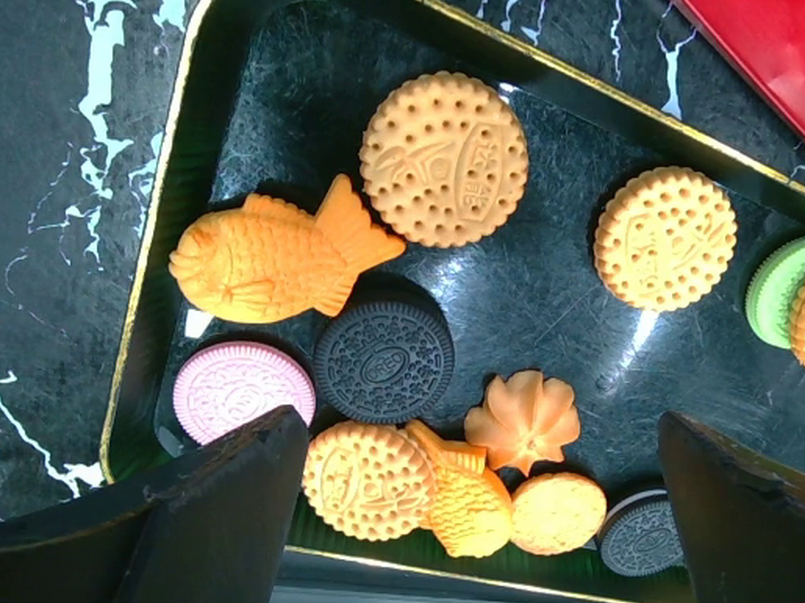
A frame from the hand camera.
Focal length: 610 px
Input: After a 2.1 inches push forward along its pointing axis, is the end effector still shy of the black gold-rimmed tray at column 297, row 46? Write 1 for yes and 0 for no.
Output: 1
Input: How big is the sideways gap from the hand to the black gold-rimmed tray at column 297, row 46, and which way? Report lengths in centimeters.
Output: left 5.1
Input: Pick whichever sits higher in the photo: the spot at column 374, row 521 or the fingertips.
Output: the fingertips
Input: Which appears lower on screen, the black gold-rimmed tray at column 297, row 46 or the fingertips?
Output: the fingertips
